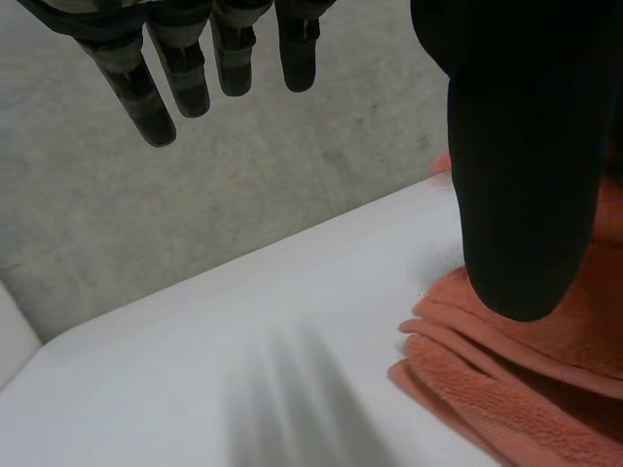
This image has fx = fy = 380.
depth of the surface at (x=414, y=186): 74.3 cm
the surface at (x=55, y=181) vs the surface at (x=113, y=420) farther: The surface at (x=55, y=181)
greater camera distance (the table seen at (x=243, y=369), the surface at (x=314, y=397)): The table seen at (x=243, y=369)
